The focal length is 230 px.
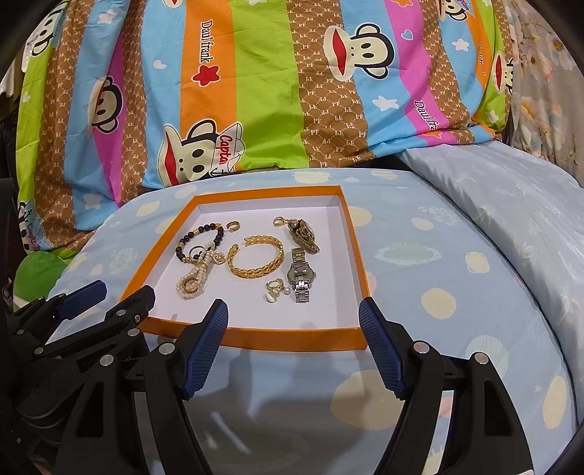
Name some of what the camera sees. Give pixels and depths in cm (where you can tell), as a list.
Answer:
- pearl strand [195, 278]
- shallow orange-rimmed tray [292, 340]: 14.4 cm
- gold brooch [302, 234]: 24.1 cm
- silver watch [300, 275]: 19.8 cm
- gold bangle [255, 257]
- striped cartoon-monkey quilt [255, 92]: 42.6 cm

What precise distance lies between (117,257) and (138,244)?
4.0cm

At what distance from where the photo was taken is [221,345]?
158 mm

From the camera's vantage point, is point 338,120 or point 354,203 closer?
point 354,203

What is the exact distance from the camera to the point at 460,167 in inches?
12.61

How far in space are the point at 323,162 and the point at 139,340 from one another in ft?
1.467

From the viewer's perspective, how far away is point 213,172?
44.9cm

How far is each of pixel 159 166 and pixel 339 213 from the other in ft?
1.413

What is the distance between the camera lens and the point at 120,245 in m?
0.278

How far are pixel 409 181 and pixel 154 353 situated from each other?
1.407 ft

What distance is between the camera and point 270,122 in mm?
442

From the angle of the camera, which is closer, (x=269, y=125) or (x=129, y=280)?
(x=129, y=280)

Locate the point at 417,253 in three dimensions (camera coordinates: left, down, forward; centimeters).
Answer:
(-13.3, 0.8, 21.8)

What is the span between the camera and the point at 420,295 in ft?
0.577

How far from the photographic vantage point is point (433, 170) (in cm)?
33.0

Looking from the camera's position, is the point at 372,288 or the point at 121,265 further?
the point at 121,265

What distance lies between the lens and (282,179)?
1.280 ft

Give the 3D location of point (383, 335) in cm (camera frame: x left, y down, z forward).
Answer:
(-3.6, 3.6, 8.1)
